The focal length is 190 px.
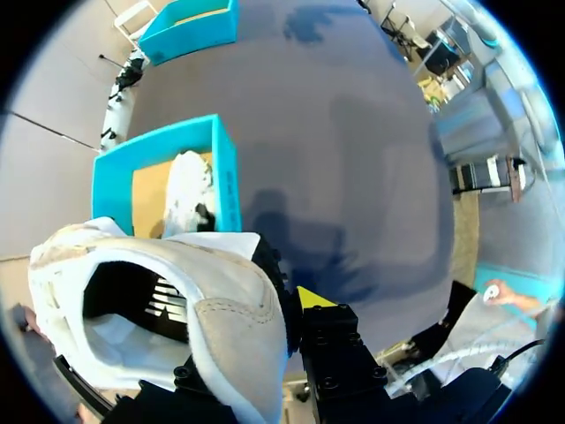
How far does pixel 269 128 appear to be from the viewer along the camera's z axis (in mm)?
388

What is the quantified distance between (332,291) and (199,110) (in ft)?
1.77

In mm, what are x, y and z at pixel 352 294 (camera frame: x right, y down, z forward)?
(169, 184, 392)

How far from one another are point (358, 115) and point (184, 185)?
43.7cm

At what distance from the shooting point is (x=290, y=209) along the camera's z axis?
387mm

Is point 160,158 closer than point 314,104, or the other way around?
point 160,158

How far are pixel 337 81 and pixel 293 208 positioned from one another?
1.234ft

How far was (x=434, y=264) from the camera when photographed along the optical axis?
40.5cm

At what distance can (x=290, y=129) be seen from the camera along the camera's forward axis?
0.39 m

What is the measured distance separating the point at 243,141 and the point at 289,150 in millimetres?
104

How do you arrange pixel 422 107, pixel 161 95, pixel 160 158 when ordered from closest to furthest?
pixel 160 158, pixel 161 95, pixel 422 107

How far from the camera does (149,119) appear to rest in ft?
1.22

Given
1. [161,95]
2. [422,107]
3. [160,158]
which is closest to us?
[160,158]

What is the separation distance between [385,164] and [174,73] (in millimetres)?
665

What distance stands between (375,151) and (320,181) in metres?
0.17

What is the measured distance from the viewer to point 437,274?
1.332 feet

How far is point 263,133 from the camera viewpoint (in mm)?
387

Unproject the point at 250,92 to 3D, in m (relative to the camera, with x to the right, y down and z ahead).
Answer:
(-0.077, -0.309, 0.387)

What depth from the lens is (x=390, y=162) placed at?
1.316 ft

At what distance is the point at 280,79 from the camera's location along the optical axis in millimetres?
391

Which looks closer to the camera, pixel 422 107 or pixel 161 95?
pixel 161 95

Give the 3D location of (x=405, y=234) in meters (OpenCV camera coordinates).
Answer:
(0.319, 0.046, 0.401)
